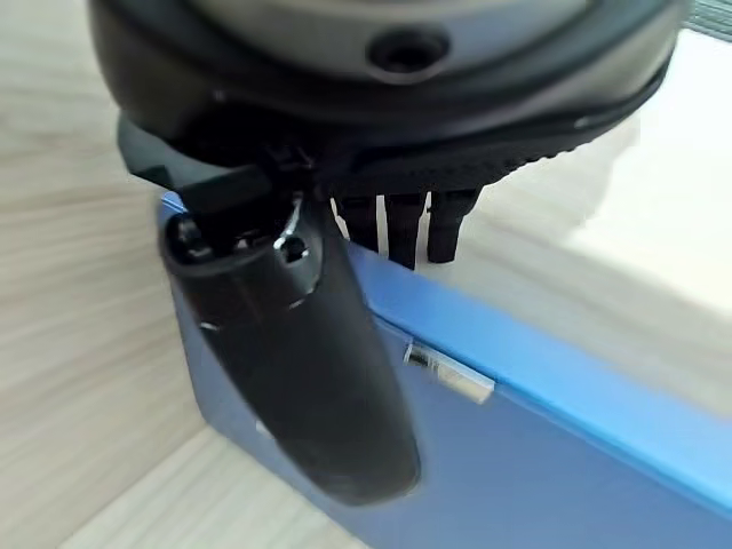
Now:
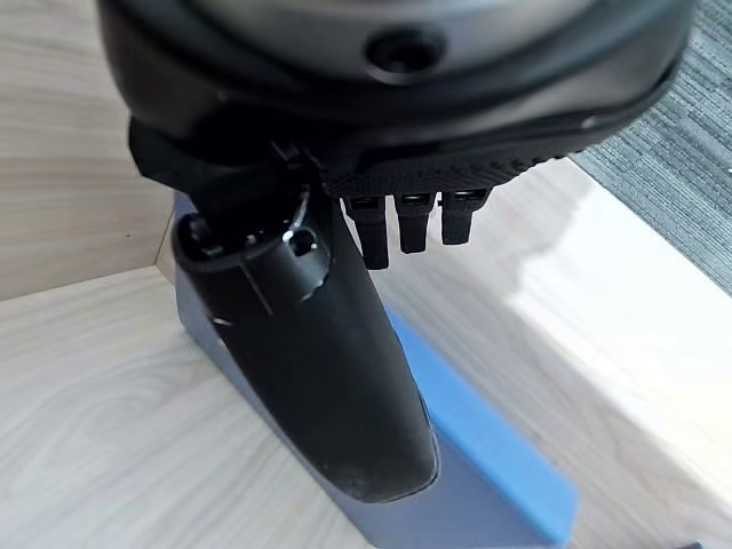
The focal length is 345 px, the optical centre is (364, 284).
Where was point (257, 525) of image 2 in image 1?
out of view
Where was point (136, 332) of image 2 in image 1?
[251, 519]
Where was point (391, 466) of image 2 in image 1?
on the gripper
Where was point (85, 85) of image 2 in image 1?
[114, 224]
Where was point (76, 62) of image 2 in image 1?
[94, 197]
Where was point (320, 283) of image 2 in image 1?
moved
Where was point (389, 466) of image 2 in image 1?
on the gripper
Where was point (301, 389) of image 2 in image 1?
on the gripper
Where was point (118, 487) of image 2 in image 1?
out of view
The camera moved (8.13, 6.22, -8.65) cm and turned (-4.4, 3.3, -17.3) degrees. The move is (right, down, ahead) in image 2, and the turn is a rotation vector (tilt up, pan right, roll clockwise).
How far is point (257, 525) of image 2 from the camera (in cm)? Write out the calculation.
In image 1: out of view, so can't triangulate
Depth by eye ≈ 26.6 cm
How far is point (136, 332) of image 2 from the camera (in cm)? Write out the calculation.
In image 1: (251, 519)
Lens distortion: small
Without the rotation = (251, 519) rotated by (4.4, -3.3, 17.3) degrees = (174, 442)
Parallax in y = 442 − 332 = 110 px
Pixels from centre = 442 − 284 = 158 px
Depth = (focal length × move down − pixels from centre × move ahead) / parallax = (345 × 6.22 − 158 × (-8.65)) / 110 = (2145.9 − (-1366.7)) / 110 = 3512.6 / 110 = 31.9 cm
